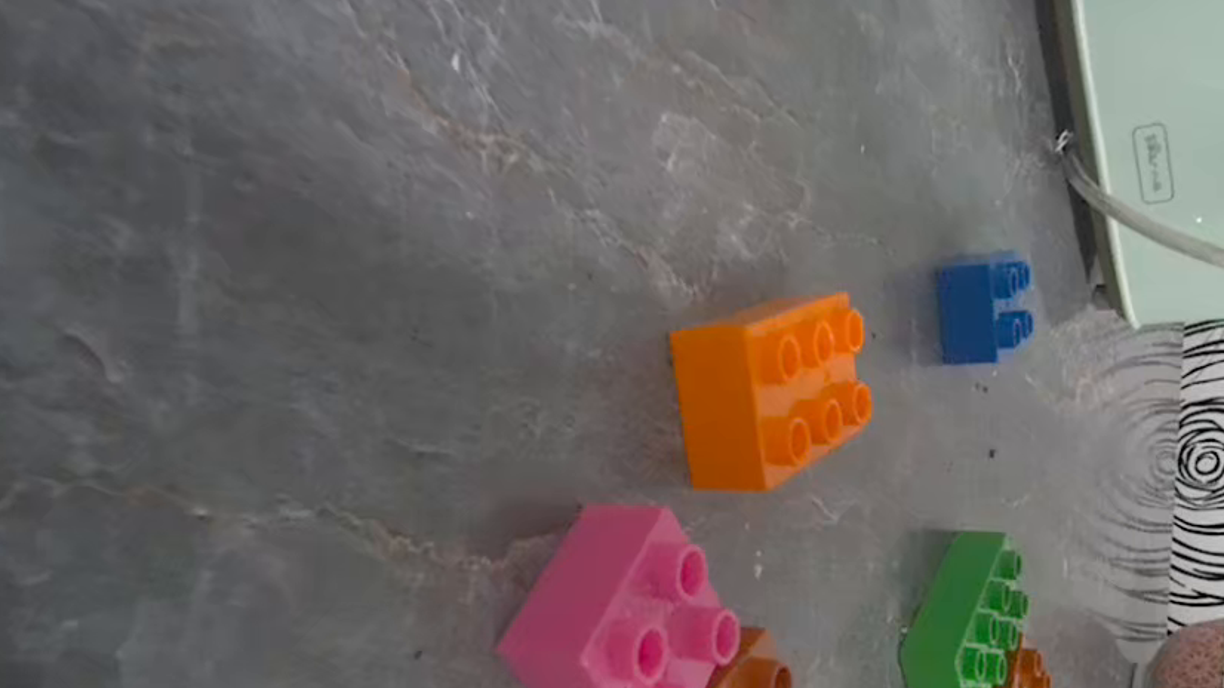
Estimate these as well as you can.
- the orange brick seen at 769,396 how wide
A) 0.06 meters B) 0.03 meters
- B
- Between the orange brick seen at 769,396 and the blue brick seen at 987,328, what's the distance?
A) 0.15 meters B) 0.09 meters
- A
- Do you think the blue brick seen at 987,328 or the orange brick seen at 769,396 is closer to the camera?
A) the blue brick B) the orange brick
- B
